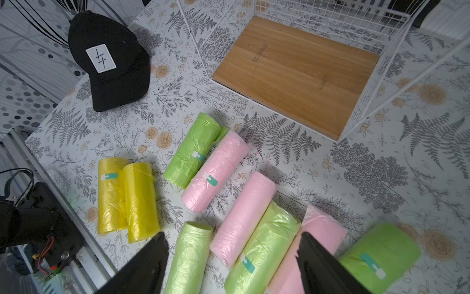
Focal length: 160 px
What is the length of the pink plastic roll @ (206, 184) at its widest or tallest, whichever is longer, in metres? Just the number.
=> 0.143
